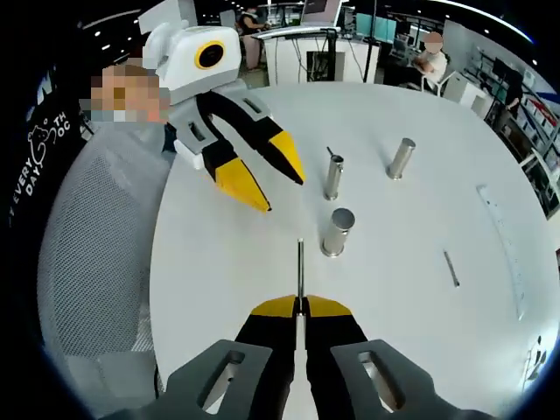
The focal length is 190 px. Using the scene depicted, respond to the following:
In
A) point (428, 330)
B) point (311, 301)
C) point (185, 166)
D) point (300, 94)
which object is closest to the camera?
point (311, 301)

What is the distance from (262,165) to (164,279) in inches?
8.17

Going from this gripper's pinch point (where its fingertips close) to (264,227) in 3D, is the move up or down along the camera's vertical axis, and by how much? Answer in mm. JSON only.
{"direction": "up", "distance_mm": 47}

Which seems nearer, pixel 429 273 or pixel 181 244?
pixel 429 273

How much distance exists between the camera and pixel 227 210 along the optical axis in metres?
0.226

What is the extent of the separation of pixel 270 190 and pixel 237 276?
0.377 ft

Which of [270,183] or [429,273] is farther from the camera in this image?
[270,183]

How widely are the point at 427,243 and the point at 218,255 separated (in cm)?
25.5

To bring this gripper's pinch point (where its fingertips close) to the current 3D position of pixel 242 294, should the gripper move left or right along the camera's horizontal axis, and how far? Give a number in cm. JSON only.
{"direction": "left", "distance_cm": 5.5}

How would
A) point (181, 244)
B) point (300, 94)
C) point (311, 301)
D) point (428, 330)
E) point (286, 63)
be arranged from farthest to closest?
point (286, 63), point (300, 94), point (181, 244), point (428, 330), point (311, 301)

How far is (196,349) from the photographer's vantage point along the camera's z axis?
14.0 centimetres

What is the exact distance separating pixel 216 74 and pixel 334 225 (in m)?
0.166

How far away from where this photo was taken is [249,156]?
0.275 m

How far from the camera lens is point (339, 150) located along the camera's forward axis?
273 mm

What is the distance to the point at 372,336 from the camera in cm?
14.3

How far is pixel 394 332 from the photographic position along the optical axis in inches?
5.56

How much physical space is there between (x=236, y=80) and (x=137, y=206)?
23.2 cm

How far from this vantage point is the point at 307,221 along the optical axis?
0.697ft

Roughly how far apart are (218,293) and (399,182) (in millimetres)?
276

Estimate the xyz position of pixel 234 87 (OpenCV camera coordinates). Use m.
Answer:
(-0.058, -0.125, 0.147)

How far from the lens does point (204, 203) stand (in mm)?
234

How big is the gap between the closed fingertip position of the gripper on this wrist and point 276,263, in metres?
0.068

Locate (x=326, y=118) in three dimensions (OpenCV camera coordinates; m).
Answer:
(0.067, -0.185, 0.321)

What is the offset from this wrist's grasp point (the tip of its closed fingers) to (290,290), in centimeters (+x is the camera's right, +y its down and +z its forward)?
(-0.5, 1.4, 4.9)

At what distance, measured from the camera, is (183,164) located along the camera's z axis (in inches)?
11.07

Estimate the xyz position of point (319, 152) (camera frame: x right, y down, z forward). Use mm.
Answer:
(42, -94, 271)

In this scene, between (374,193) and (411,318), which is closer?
(411,318)
